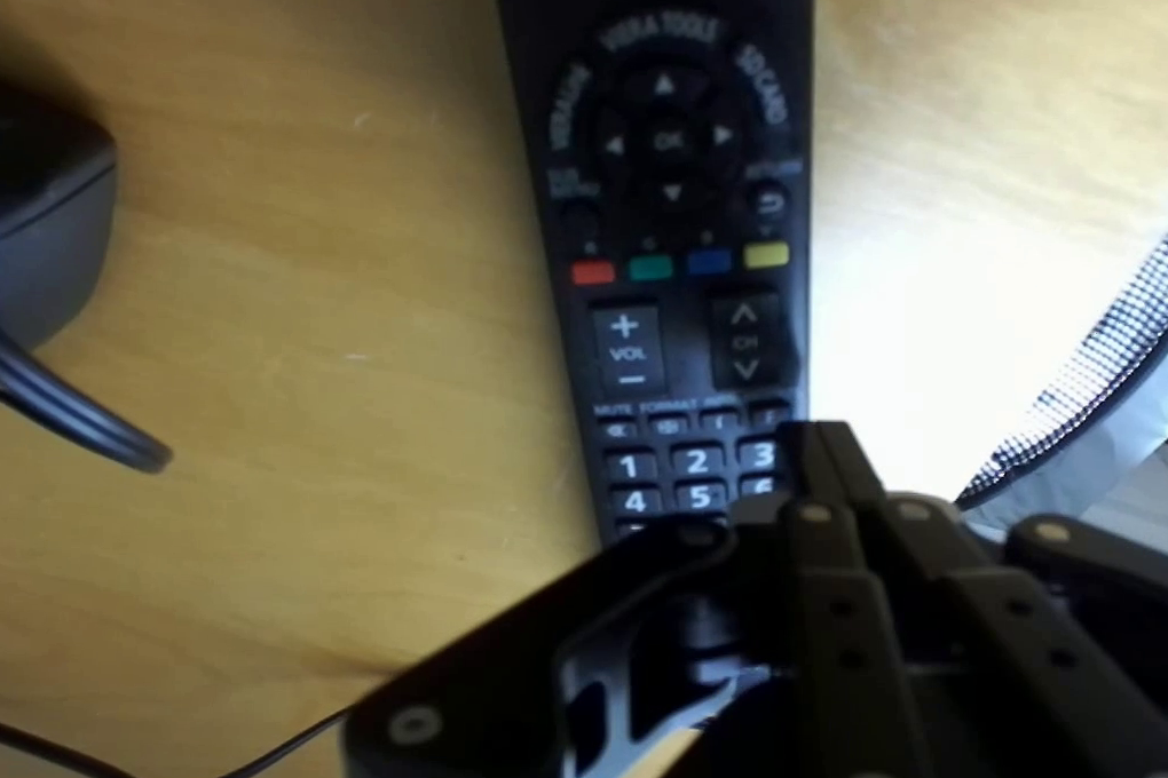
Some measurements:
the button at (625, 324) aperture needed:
13 mm
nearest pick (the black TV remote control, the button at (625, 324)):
The black TV remote control
